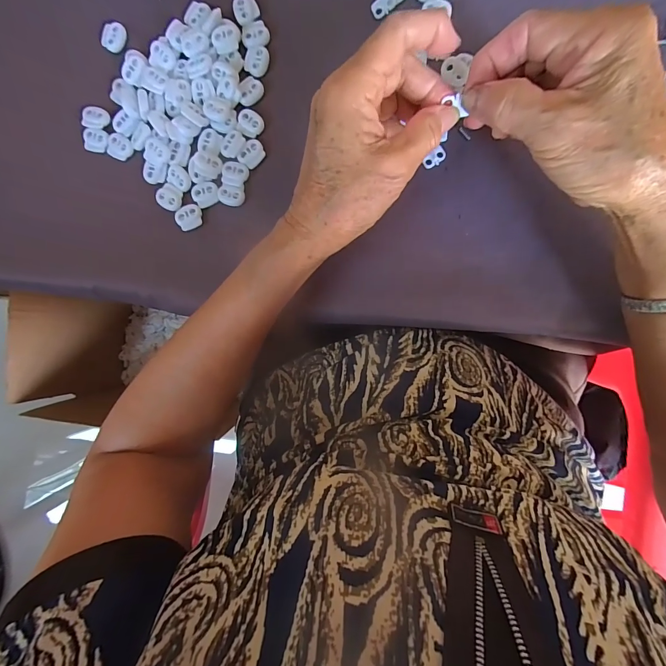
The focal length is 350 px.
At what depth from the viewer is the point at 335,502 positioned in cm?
18.3

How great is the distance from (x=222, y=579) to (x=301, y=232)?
0.19m

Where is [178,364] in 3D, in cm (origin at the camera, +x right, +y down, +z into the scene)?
(-10.7, 2.2, 24.3)

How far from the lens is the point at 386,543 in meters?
0.17

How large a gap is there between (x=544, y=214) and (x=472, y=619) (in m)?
0.26

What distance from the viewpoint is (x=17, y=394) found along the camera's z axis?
573 mm

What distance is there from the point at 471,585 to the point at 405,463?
0.225 feet

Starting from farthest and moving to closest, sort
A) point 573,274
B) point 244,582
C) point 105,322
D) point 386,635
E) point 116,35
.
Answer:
1. point 105,322
2. point 116,35
3. point 573,274
4. point 244,582
5. point 386,635

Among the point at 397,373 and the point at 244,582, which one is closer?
the point at 244,582

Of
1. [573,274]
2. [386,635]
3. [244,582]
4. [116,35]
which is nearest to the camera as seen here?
[386,635]

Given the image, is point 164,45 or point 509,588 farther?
point 164,45

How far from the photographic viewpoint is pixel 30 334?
599 mm

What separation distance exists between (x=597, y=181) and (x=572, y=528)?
0.607 ft

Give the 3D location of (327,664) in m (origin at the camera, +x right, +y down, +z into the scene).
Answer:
(-0.002, 0.120, 0.126)

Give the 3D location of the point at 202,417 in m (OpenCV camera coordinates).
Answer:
(-0.095, 0.062, 0.255)

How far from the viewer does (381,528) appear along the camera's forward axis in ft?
0.56

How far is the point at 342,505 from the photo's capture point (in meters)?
0.18

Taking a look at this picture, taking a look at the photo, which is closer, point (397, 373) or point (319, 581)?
point (319, 581)

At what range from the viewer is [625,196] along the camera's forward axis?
181 millimetres

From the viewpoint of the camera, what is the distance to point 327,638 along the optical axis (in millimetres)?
133

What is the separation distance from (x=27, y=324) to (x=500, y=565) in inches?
29.46

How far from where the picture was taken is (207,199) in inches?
11.35
